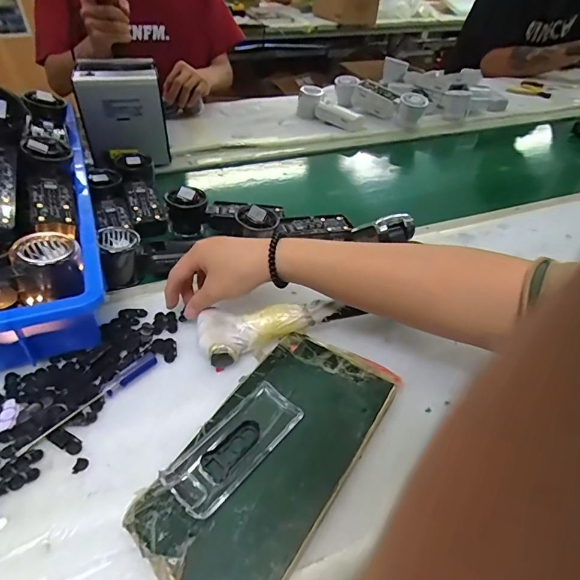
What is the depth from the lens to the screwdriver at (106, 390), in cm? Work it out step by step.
Edge pixels: (10, 458), (156, 356)
Actual span across the line of sight ≈ 15.3 cm
Apparent span = √((156 - 10)² + (458 - 356)²) = 178 px
Focal length ≈ 400 px
Distance = focal length × actual span / apparent span = 400 × 15.3 / 178 = 34.4 cm
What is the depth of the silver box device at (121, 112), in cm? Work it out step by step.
Edge pixels: (107, 59), (107, 167)
Actual span across the line of sight ≈ 18.3 cm
Apparent span = 167 - 59 = 108 px
Distance = focal length × actual span / apparent span = 400 × 18.3 / 108 = 67.8 cm
